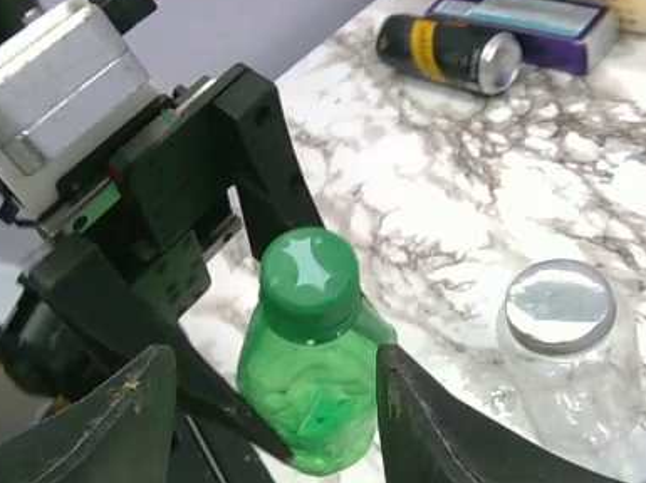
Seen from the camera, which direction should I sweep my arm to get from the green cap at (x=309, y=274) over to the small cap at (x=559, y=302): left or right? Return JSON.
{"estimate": "right"}
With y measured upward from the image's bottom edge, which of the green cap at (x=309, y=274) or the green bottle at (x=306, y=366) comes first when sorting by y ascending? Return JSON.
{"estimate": "the green bottle"}
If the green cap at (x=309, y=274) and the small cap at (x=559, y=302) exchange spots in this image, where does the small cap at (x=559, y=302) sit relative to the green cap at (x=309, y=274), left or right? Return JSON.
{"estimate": "left"}
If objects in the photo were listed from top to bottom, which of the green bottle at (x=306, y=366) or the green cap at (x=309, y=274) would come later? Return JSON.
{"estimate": "the green bottle"}
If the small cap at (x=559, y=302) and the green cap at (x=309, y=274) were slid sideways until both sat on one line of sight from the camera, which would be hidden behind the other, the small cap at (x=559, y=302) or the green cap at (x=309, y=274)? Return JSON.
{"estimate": "the small cap"}
